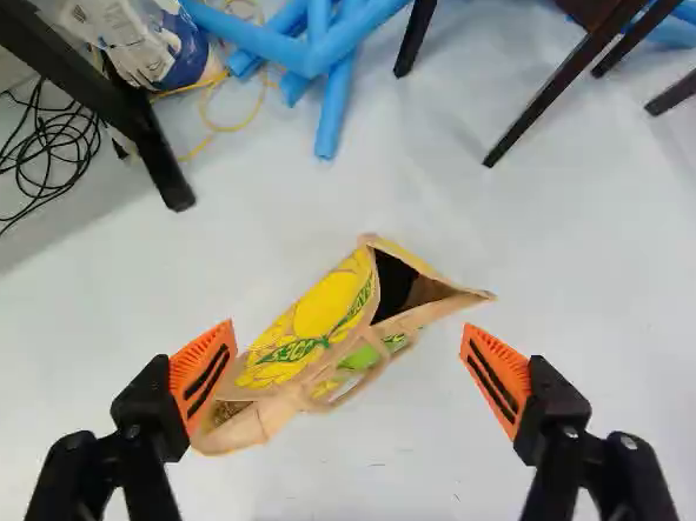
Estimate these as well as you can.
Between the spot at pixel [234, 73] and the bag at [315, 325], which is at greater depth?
spot at pixel [234, 73]
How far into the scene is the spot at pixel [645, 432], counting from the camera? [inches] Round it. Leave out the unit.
26
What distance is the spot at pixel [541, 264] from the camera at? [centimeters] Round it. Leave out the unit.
74
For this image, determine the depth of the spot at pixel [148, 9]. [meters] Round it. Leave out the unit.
0.65
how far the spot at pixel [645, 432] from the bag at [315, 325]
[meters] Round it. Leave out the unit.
0.90
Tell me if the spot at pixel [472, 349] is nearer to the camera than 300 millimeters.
Yep
